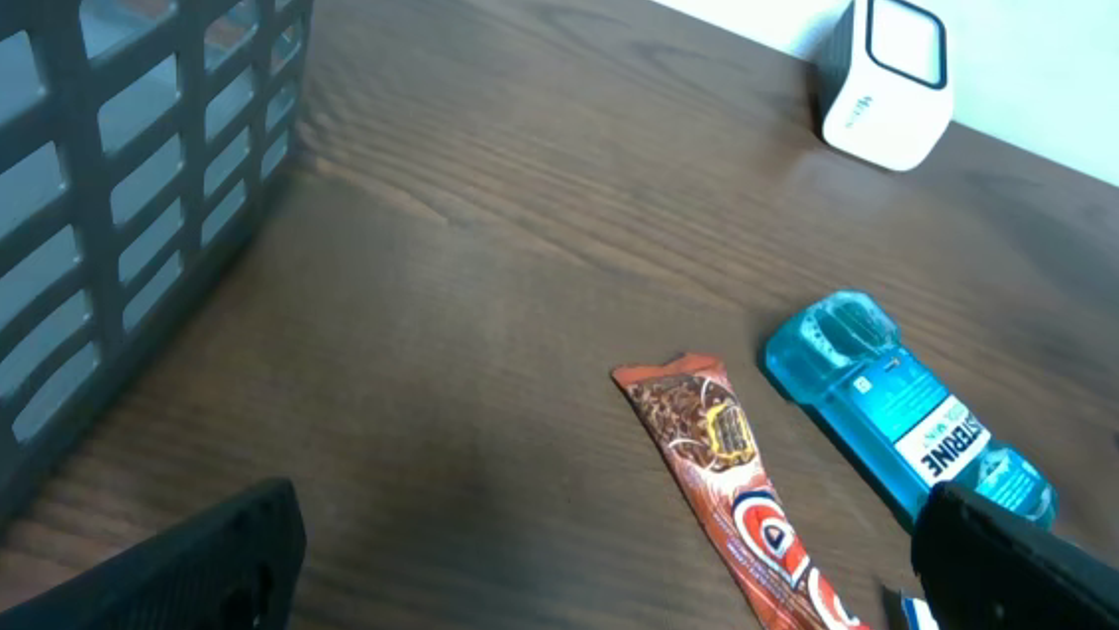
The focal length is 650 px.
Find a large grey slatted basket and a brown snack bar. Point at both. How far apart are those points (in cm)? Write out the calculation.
Large grey slatted basket: pixel (74, 246), depth ≈ 14.1 cm
Brown snack bar: pixel (682, 397), depth ≈ 26.8 cm
Offset in the image plane ≈ 16.0 cm
Depth offset = 26.8 - 14.1 = 12.7 cm
Straight-line distance = √(offset in the image plane² + depth offset²) = √(16.0² + 12.7²) = 20.4 cm
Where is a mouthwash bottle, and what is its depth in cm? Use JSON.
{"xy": [844, 367], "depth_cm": 29.1}
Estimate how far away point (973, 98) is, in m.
0.61
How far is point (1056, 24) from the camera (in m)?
0.56
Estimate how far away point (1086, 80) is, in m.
0.59
